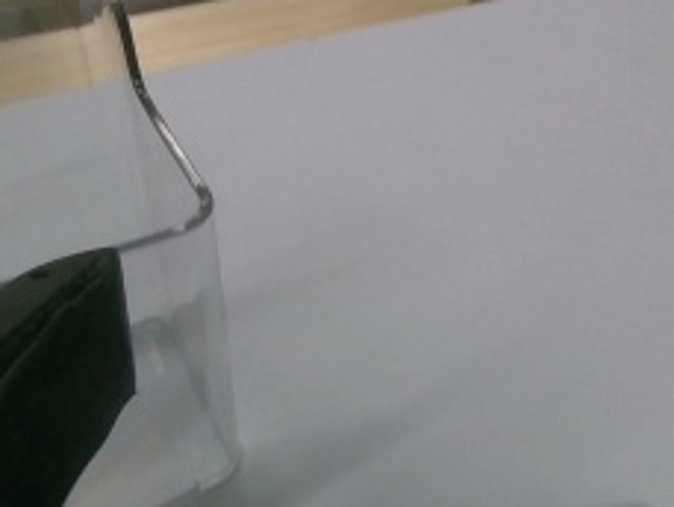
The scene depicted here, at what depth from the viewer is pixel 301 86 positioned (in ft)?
0.953

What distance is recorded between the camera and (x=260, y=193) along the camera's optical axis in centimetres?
23.8

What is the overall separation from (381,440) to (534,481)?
41mm

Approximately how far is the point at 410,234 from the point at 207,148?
90mm

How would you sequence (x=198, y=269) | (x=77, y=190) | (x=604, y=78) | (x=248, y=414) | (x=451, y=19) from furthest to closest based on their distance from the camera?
(x=451, y=19), (x=604, y=78), (x=248, y=414), (x=77, y=190), (x=198, y=269)

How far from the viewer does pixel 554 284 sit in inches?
8.36

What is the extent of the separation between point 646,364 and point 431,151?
0.386 feet

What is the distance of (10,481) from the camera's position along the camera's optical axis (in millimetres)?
64

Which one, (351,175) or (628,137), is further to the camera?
(628,137)

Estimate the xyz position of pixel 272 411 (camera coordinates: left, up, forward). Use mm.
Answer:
(17, -43, 176)

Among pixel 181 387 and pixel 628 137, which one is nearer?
pixel 181 387

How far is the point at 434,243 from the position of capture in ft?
0.733

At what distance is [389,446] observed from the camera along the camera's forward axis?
0.558ft

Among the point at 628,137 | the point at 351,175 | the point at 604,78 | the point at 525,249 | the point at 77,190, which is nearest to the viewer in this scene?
the point at 77,190

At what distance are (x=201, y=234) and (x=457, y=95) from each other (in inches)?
8.55

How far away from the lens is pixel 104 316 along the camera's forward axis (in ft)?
0.268

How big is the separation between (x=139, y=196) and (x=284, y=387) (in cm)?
6.6

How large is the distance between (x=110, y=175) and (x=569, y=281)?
14.9 cm

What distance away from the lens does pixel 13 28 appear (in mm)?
122

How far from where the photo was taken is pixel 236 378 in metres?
0.183

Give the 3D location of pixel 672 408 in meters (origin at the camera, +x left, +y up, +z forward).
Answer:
(-0.098, -0.045, 0.181)

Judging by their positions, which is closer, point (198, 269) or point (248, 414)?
point (198, 269)

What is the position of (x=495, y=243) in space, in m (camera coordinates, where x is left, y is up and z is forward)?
(-0.057, 0.004, 0.225)
